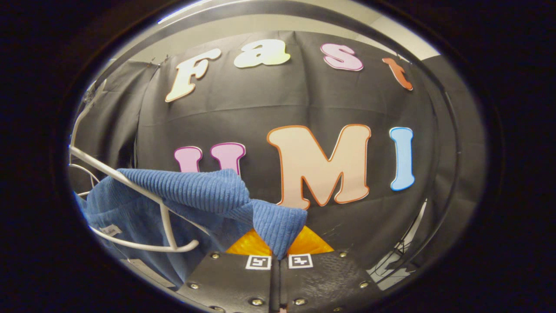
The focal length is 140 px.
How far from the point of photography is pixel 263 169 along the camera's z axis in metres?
0.419

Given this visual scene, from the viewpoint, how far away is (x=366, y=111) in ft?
1.338

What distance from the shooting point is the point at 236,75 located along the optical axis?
0.433 meters

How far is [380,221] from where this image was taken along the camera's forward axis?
42.2 centimetres

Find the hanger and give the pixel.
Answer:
[167, 227]

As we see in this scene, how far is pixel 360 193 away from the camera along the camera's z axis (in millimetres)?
422

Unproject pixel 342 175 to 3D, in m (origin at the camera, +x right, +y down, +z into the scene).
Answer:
(0.206, 0.058, 0.415)

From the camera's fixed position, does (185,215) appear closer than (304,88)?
Yes

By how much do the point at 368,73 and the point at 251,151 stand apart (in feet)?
2.096

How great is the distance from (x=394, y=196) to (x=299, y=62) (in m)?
0.745

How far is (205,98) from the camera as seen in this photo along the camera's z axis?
42.7 cm

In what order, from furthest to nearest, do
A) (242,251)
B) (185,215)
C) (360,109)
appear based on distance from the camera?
(360,109) → (185,215) → (242,251)

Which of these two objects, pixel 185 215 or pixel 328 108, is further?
pixel 328 108

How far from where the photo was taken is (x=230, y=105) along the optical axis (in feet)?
1.388

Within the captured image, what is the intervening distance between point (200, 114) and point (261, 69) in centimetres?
30.7

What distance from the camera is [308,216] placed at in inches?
16.84

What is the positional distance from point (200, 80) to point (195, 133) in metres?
0.283

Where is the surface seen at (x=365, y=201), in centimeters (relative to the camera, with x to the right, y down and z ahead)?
(32.3, 17.5, 42.4)
